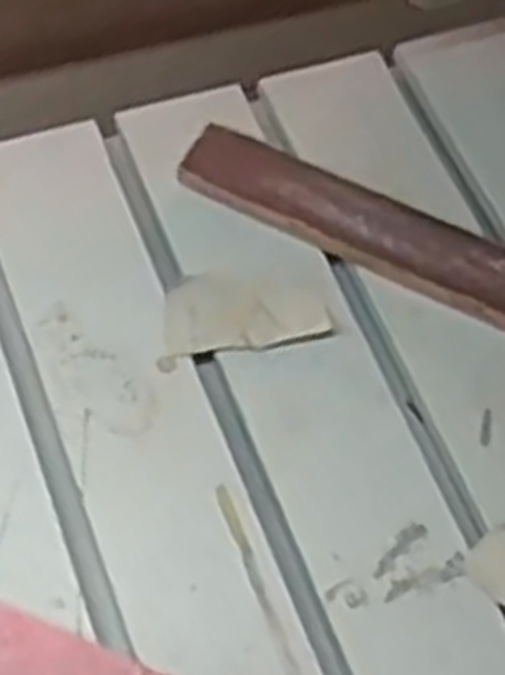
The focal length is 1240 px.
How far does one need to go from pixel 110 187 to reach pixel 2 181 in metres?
0.068

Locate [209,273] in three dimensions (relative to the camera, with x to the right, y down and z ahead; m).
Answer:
(-0.026, -0.039, 0.764)

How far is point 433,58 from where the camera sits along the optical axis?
840 mm

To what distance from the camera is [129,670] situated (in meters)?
0.624

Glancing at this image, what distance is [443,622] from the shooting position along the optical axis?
659 millimetres

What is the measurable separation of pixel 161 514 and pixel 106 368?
98 mm

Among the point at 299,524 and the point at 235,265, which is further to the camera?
the point at 235,265

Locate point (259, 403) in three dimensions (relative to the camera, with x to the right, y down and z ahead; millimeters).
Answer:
(4, 38, 716)

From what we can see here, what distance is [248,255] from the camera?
2.529 ft

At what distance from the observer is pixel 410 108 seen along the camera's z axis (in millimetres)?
836

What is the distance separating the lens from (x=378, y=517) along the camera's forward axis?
2.265ft

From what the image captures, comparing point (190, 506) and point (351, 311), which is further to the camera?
point (351, 311)

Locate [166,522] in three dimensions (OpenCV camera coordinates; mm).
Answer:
(-47, 102, 676)

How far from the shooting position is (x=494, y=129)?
0.811 metres

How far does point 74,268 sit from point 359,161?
0.203m

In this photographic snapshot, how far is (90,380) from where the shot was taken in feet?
2.363

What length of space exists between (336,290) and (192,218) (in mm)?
105

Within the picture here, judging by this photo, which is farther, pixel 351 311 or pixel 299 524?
pixel 351 311

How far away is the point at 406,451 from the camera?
71.3 cm

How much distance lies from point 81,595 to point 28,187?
27.5cm

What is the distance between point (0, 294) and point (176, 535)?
0.628 feet
